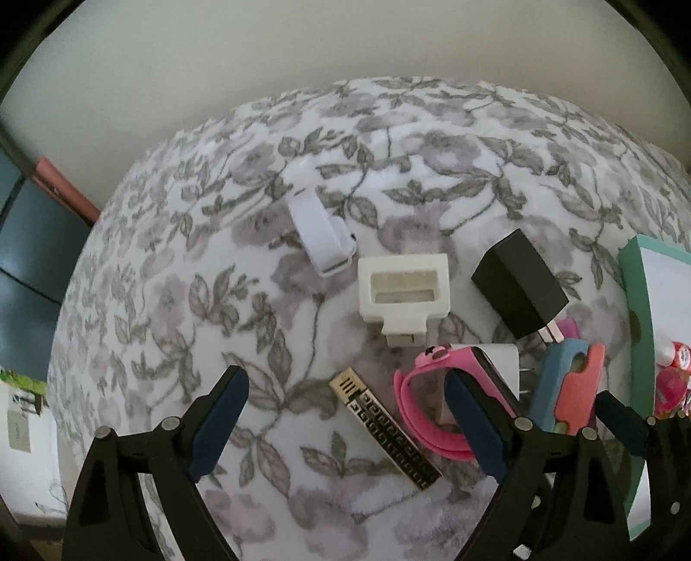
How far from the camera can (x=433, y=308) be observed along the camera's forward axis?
136 millimetres

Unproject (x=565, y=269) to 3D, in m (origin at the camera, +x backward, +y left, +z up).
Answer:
(-0.141, -0.158, 0.019)

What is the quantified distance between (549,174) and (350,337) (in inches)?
8.96

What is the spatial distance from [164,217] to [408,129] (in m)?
0.318

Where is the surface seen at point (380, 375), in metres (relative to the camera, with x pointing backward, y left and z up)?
(-0.152, -0.021, -0.047)

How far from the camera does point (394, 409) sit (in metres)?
0.142

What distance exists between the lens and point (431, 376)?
0.471ft

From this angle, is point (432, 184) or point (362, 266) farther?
point (432, 184)

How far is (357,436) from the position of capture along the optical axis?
5.54 inches

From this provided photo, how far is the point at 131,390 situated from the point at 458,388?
0.290 metres

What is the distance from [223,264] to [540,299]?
22.9cm

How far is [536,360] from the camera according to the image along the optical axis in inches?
5.06

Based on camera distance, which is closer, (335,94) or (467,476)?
(467,476)

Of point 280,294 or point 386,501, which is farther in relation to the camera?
point 280,294

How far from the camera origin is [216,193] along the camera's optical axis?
10.46 inches

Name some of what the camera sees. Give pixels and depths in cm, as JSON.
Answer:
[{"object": "floral bed", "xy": [215, 268], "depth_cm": 21.1}, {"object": "gold-patterned bar", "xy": [384, 431], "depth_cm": 12.2}]

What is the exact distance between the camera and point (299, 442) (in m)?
0.147

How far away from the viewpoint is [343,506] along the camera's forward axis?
12.4 centimetres
